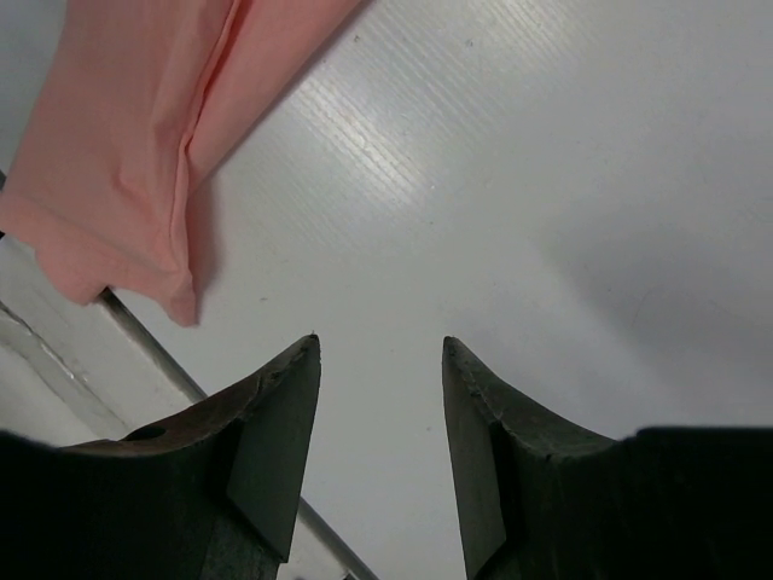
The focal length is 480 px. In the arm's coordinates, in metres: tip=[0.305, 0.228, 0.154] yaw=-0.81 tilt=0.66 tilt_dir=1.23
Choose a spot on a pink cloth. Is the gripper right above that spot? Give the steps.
Pink cloth: at (157, 85)
Where the gripper would land: (471, 252)
Error right in the picture ≈ -0.203 m
Error up in the picture ≈ 0.098 m
Picture right, in the arm's axes = (cos(yaw), sin(yaw)) = (cos(-0.81), sin(-0.81)) = (0.689, -0.724)
Picture up, in the arm's axes = (-sin(yaw), cos(yaw)) = (0.724, 0.689)
Move = error right × picture right + error up × picture up = -0.203 × (0.689, -0.724) + 0.098 × (0.724, 0.689) = (-0.069, 0.214) m
New position = tip + move = (0.305, 0.228) + (-0.069, 0.214) = (0.236, 0.442) m
Length of the move = √((-0.069)² + 0.214²) = 0.225 m
Lined up (within 0.02 m)? 0.225 ≥ 0.02, so no
